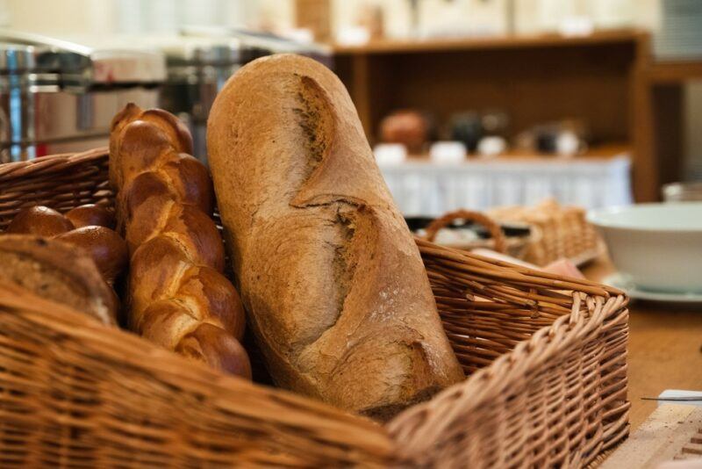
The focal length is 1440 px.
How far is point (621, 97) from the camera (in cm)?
407.1
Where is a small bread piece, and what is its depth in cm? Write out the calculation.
Location: (101, 248)
Edge pixels: (73, 229), (125, 267)
Size in pixels = sqrt((125 - 73)^2 + (267 - 229)^2) = 64 px
Actual size ≈ 5.4 cm
Distance = focal length * actual size / size in pixels = 1440 * 5.4 / 64 = 121.5 cm
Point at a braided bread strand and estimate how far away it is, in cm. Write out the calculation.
Location: (173, 241)
Edge pixels: (133, 104), (207, 363)
Size in pixels = sqrt((207 - 133)^2 + (363 - 104)^2) = 269 px
Actual size ≈ 23.0 cm
Distance = focal length * actual size / size in pixels = 1440 * 23.0 / 269 = 123.1 cm
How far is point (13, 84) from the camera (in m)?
1.669
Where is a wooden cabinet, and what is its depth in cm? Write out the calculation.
Location: (534, 88)
Edge pixels: (334, 61), (679, 109)
Size in pixels = sqrt((679 - 334)^2 + (109 - 61)^2) = 348 px
Actual size ≈ 99.9 cm
Distance = focal length * actual size / size in pixels = 1440 * 99.9 / 348 = 413.4 cm
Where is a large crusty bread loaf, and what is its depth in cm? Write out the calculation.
Location: (323, 242)
Edge pixels: (249, 66), (391, 414)
Size in pixels = sqrt((391 - 249)^2 + (414 - 66)^2) = 376 px
Actual size ≈ 32.5 cm
Distance = focal length * actual size / size in pixels = 1440 * 32.5 / 376 = 124.5 cm
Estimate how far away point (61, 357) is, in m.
1.033
